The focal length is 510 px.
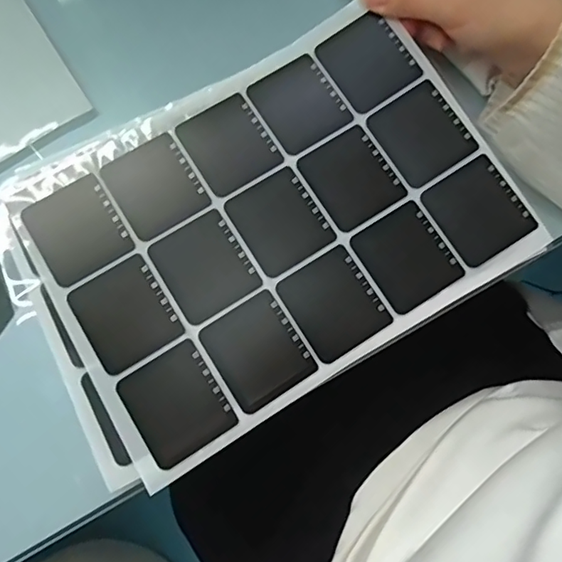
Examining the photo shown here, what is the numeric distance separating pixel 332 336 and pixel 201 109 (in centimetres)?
16.4

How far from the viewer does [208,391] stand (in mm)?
288

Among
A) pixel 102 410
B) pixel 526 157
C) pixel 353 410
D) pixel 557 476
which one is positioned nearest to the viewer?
pixel 557 476

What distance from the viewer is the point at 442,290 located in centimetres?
30.5

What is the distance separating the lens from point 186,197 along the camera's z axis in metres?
0.31

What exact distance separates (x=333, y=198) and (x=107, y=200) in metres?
0.14

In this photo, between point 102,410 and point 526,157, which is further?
point 526,157

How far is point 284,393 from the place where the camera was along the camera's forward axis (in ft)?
0.95

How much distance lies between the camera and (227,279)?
30.1 cm

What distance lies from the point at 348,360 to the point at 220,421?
0.08m

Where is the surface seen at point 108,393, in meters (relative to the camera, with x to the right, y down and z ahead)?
(-0.096, 0.062, 0.285)

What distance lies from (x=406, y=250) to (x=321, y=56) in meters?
0.14

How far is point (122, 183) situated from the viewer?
0.31 m

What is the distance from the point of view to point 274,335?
29.6 centimetres

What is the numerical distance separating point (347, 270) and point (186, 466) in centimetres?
14.3

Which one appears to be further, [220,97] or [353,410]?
[353,410]

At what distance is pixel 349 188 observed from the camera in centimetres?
31.4

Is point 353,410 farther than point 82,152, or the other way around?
point 353,410

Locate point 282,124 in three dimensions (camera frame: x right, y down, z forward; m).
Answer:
(0.001, -0.099, 0.320)

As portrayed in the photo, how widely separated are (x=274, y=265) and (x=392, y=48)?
0.16m

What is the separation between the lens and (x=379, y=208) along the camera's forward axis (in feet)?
1.02

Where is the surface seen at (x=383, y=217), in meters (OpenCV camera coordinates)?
(0.063, -0.039, 0.312)

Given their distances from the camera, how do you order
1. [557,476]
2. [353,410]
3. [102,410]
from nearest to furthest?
[557,476]
[102,410]
[353,410]
